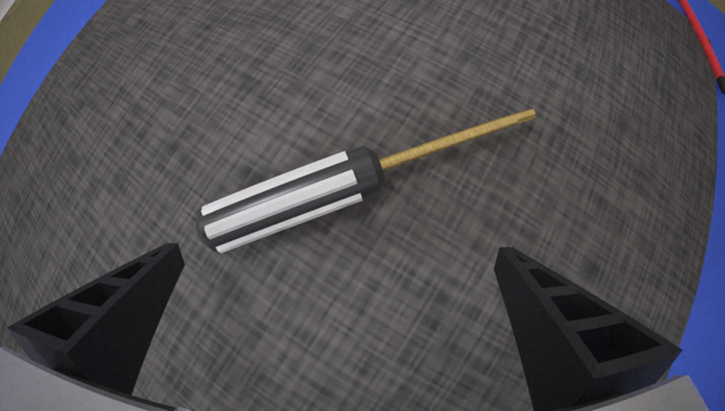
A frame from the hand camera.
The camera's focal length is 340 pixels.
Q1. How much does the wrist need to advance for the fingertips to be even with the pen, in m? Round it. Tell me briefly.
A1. Still 0.11m.

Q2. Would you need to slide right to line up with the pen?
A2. yes

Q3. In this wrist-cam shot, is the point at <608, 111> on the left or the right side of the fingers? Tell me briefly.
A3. Right.

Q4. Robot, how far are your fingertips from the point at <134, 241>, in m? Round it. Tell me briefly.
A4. Close to 0.10m.

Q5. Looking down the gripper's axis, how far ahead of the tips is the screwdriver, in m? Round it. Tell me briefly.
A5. It's 0.02m.

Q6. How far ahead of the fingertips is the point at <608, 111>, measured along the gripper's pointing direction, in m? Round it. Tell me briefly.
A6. I'd say 0.06m.

